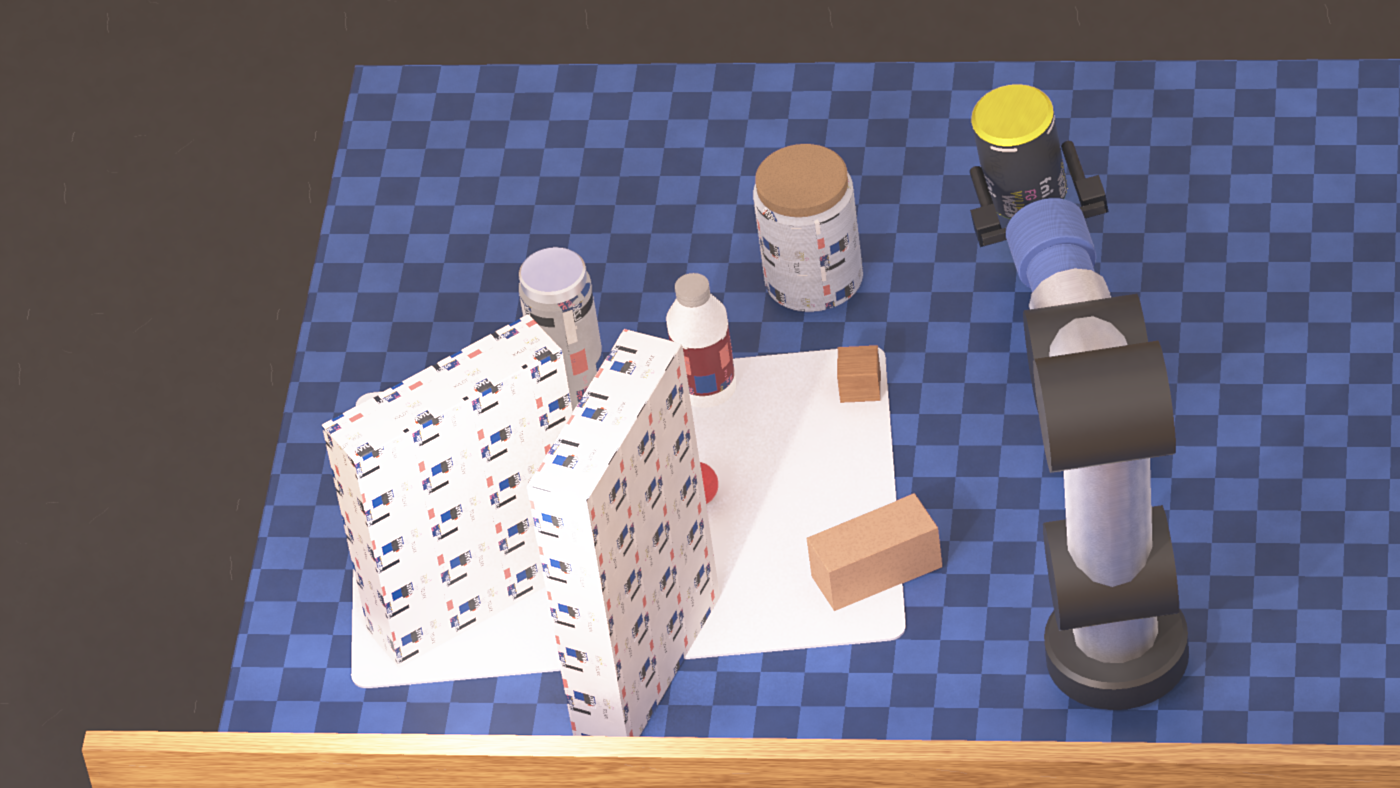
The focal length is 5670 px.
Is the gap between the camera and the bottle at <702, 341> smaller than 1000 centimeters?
yes
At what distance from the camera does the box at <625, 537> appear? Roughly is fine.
The camera is 467 centimeters from the box at <625, 537>.
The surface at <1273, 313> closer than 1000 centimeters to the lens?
yes
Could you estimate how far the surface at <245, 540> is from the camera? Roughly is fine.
Roughly 625 centimeters.
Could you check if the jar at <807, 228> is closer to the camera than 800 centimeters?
yes
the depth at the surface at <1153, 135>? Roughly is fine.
525 centimeters, roughly.
